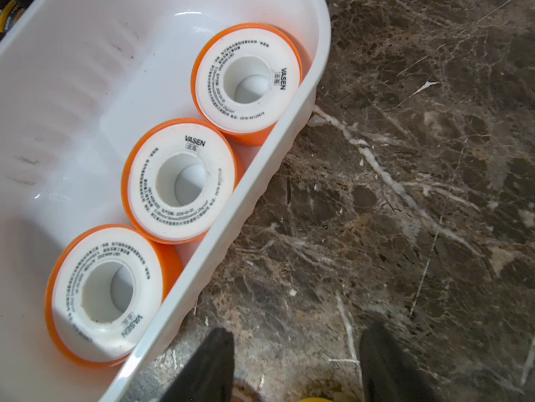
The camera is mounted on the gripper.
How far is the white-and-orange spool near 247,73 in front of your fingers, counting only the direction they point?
Around 14.0 cm.
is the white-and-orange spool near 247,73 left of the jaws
Yes.
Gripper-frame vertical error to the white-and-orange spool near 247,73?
5.8 cm up.
